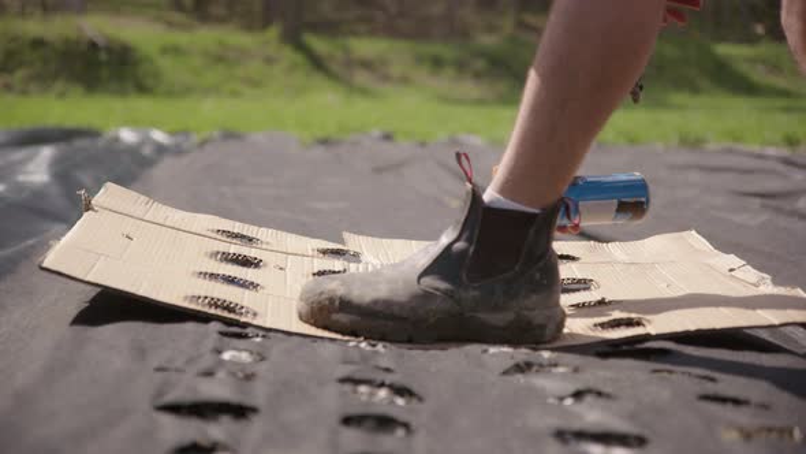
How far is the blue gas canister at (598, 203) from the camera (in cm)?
437.2
